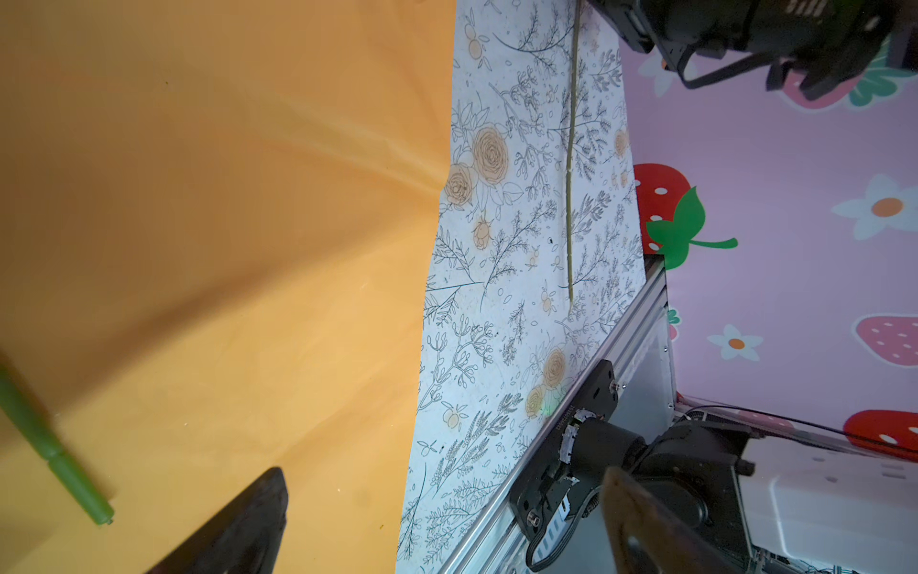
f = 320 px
**Where is the crinkled orange wrapping paper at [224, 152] left-right relative to the gripper fingers, and how far? Report lengths in m. Tell me briefly.**
I'd say 0.094 meters left.

**How far past the fingertips, in the pointing direction, is the crinkled orange wrapping paper? Report lengths in m. Tell me briefly.**
The crinkled orange wrapping paper is 0.090 meters ahead.

